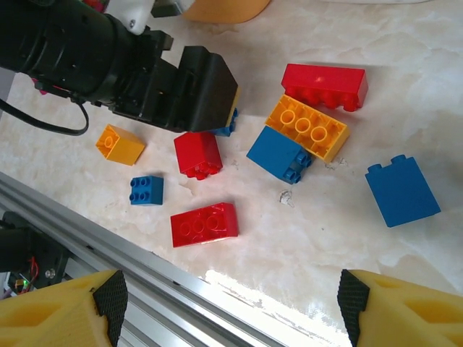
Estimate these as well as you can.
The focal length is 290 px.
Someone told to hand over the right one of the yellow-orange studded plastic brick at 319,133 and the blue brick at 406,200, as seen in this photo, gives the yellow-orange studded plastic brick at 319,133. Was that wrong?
Yes.
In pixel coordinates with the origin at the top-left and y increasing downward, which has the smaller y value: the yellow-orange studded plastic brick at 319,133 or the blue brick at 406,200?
The yellow-orange studded plastic brick.
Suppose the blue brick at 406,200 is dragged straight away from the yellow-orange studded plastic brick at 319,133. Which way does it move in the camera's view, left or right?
Right.
